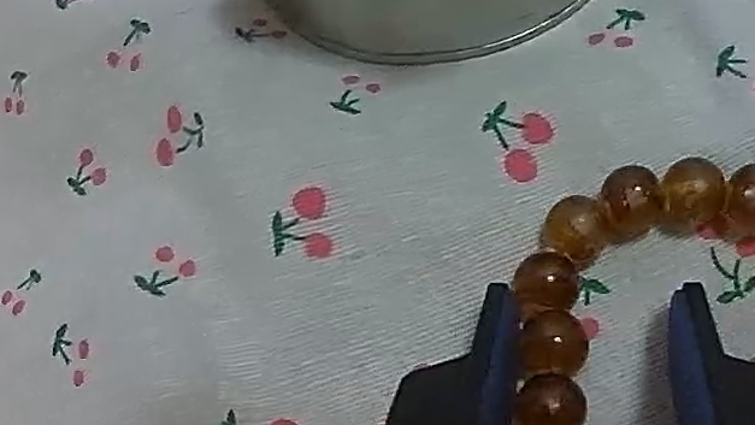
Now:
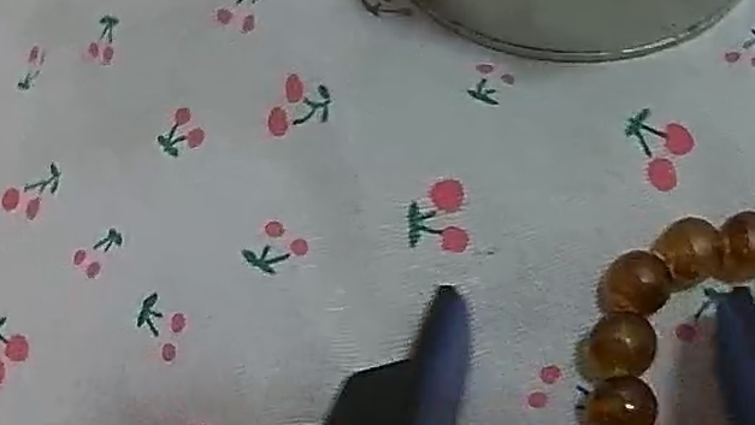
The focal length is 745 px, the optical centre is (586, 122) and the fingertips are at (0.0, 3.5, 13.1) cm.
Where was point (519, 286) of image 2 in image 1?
[392, 287]
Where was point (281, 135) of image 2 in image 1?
[168, 164]
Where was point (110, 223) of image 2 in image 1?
[30, 264]
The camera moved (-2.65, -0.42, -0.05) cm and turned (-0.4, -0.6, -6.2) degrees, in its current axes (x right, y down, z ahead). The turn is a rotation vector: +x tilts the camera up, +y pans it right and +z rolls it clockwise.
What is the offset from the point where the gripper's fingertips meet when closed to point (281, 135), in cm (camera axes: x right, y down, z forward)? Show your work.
In image 1: (168, 164)
Lens distortion: too large to triangulate
Depth by eye ~ 14.4 cm
Right of the camera ~ -6.3 cm
Down from the camera ~ 0.3 cm
From the fingertips = (right, down, depth) - fingertips = (-6.3, 0.3, 14.4) - (0.0, 3.5, 13.1) = (-6.3, -3.2, 1.3) cm
If I closed now, would that point be between the fingertips? no
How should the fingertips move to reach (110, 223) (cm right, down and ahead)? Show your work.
In image 1: (30, 264)
Lens distortion: too large to triangulate
Depth by eye ~ 13.5 cm
Right of the camera ~ -10.2 cm
Down from the camera ~ 2.2 cm
From the fingertips = (right, down, depth) - fingertips = (-10.2, 2.2, 13.5) - (0.0, 3.5, 13.1) = (-10.2, -1.3, 0.4) cm
If I closed now, would that point be between the fingertips? no
